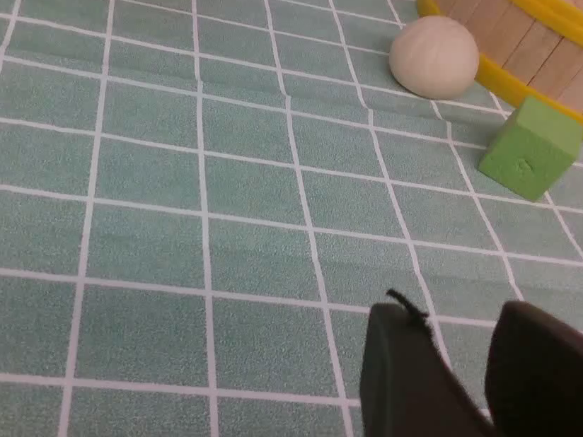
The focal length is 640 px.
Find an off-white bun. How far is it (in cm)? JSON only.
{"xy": [434, 56], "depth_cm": 36.0}
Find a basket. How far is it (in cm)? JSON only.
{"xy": [543, 49], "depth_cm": 37.3}
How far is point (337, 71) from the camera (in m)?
0.370
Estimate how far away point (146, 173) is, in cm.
27.4
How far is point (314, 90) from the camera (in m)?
0.350
